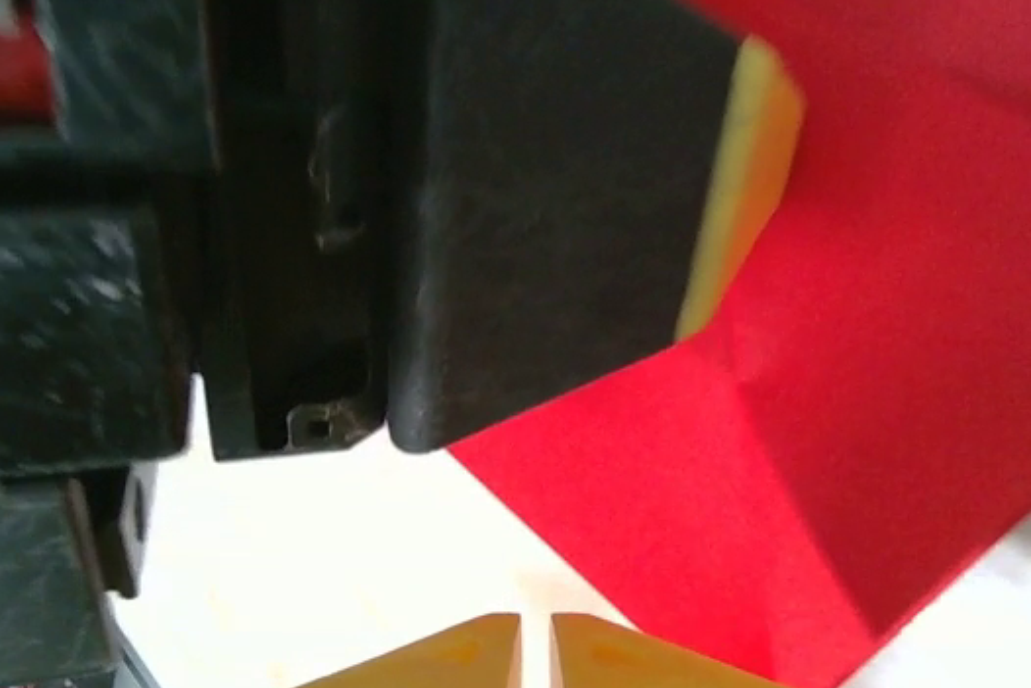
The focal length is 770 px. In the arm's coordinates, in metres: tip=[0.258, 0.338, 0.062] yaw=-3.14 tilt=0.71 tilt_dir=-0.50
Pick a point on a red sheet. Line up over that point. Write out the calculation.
Red sheet: pixel (935, 330)
Where the gripper would land: (712, 530)
Gap right in the picture: about 0.033 m
Gap up in the picture: about 0.037 m
Picture right, in the arm's axes = (cos(yaw), sin(yaw)) = (cos(-3.14), sin(-3.14)) = (-1.000, -0.002)
Picture up, in the arm's axes = (-sin(yaw), cos(yaw)) = (0.002, -1.000)
Move = gap right * picture right + gap up * picture up = 0.033 * (-1.000, -0.002) + 0.037 * (0.002, -1.000) = (-0.033, -0.037) m
Target = tip + move = (0.258, 0.338) + (-0.033, -0.037) = (0.225, 0.301) m
Distance to move = sqrt((-0.033)^2 + (-0.037)^2) = 0.050 m
Lined up to begin with (within 0.02 m)? 0.050 >= 0.02, so no
